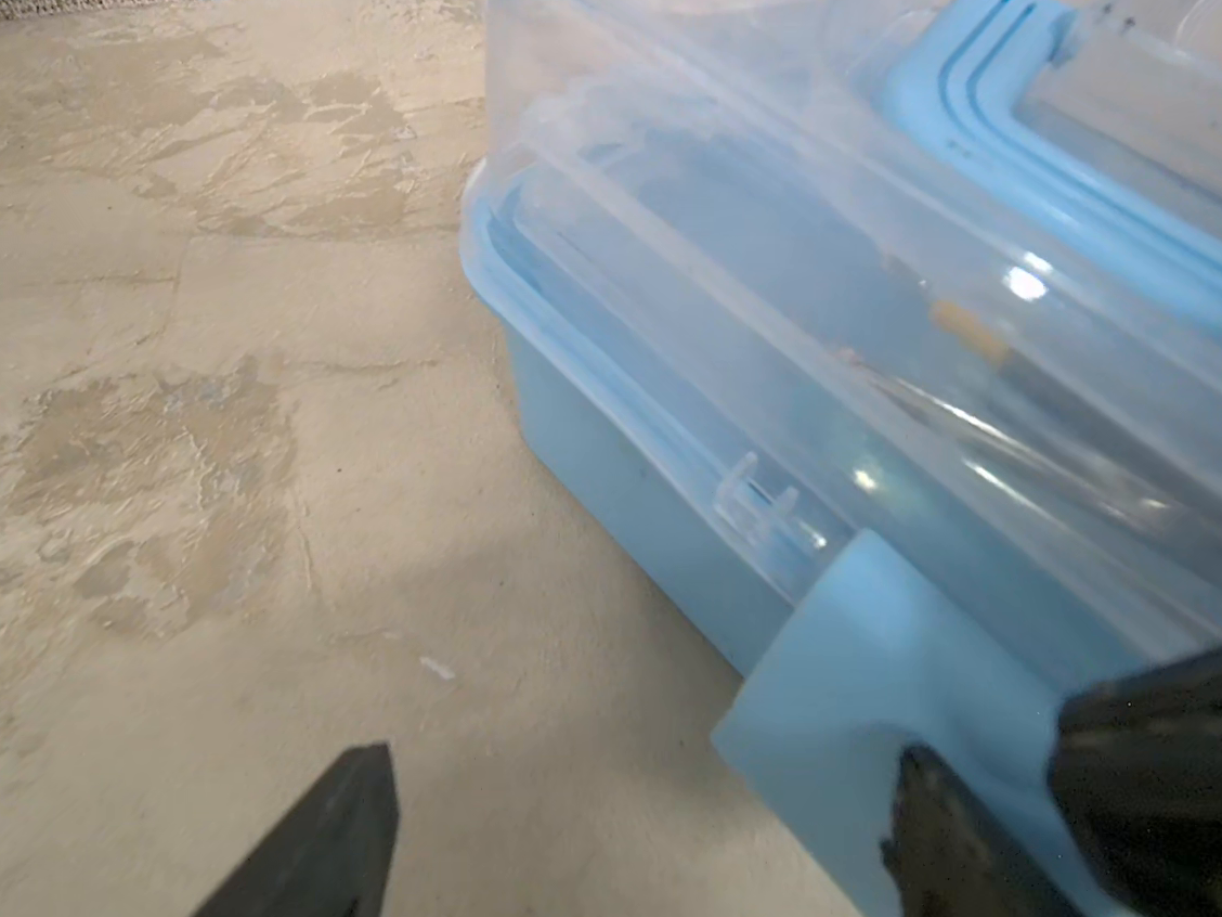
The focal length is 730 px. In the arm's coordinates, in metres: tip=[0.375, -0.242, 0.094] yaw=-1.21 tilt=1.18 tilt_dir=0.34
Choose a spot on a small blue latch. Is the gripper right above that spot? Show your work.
Small blue latch: at (867, 668)
Spot straight below the gripper: (615, 892)
Offset right in the picture ≈ 0.031 m
Offset up in the picture ≈ 0.013 m
Picture right, in the arm's axes = (cos(yaw), sin(yaw)) = (cos(-1.21), sin(-1.21)) = (0.353, -0.936)
Picture up, in the arm's axes = (-sin(yaw), cos(yaw)) = (0.936, 0.353)
Move = offset right × picture right + offset up × picture up = 0.031 × (0.353, -0.936) + 0.013 × (0.936, 0.353) = (0.023, -0.024) m
Goal = tip + move = (0.375, -0.242) + (0.023, -0.024) = (0.398, -0.266) m
Length of the move = √(0.023² + (-0.024)²) = 0.033 m
Lined up (within 0.02 m)? 0.033 ≥ 0.02, so no
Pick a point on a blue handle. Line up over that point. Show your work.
Blue handle: at (1103, 196)
Spot straight below the gripper: (615, 892)
Offset right in the picture ≈ 0.058 m
Offset up in the picture ≈ 0.055 m
Picture right, in the arm's axes = (cos(yaw), sin(yaw)) = (cos(-1.21), sin(-1.21)) = (0.353, -0.936)
Picture up, in the arm's axes = (-sin(yaw), cos(yaw)) = (0.936, 0.353)
Move = offset right × picture right + offset up × picture up = 0.058 × (0.353, -0.936) + 0.055 × (0.936, 0.353) = (0.072, -0.035) m
Goal = tip + move = (0.375, -0.242) + (0.072, -0.035) = (0.447, -0.277) m
Length of the move = √(0.072² + (-0.035)²) = 0.080 m
Lined up before moving (within 0.02 m)? 0.080 ≥ 0.02, so no
